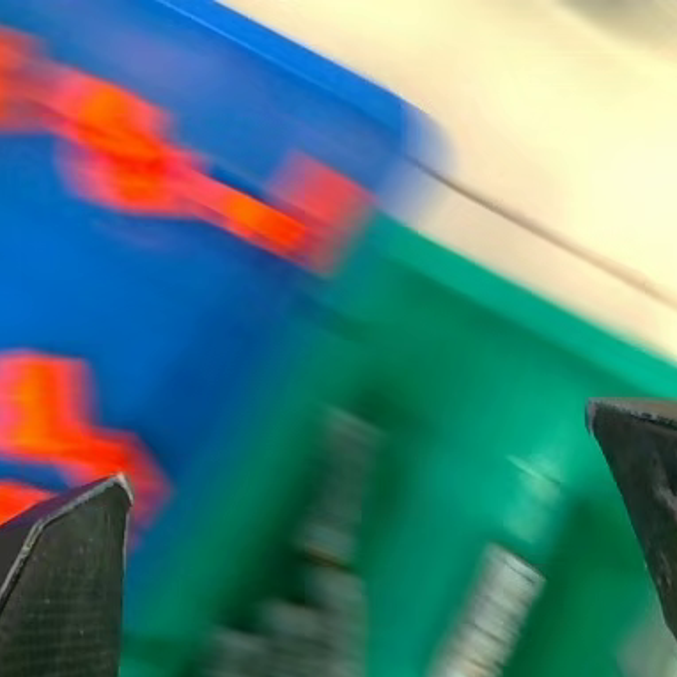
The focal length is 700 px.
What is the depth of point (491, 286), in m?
0.232
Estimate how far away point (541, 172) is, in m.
0.290
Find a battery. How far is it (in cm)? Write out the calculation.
Location: (472, 660)
Edges: (460, 616), (515, 642)
Apparent size = sqrt((515 - 460)^2 + (642 - 616)^2) = 61 px
True size: about 1.8 cm
Depth = focal length * true size / apparent size = 700 * 1.8 / 61 = 20.7 cm
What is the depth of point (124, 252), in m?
0.240
